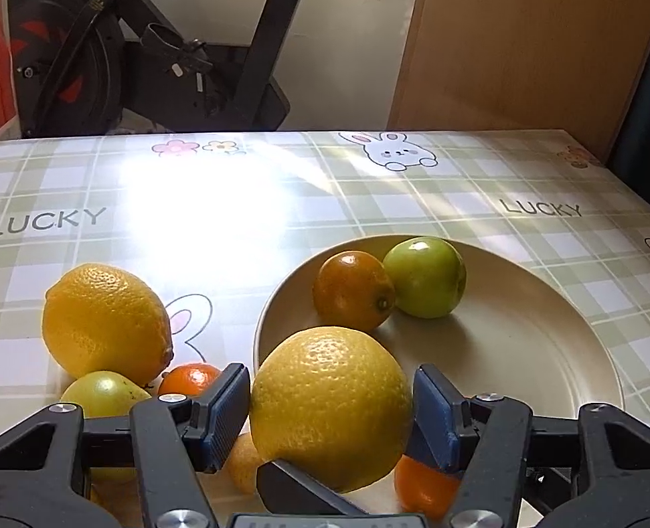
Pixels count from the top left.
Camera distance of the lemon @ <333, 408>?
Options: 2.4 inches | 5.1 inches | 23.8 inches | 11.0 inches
5.1 inches
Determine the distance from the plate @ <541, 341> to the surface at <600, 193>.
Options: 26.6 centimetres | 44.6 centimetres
26.6 centimetres
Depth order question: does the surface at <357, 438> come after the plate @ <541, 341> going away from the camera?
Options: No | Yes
No
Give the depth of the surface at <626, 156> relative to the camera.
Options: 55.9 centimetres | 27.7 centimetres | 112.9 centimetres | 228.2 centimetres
55.9 centimetres
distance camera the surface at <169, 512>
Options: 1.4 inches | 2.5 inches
2.5 inches
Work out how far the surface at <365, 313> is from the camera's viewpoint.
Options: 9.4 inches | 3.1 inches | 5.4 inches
9.4 inches
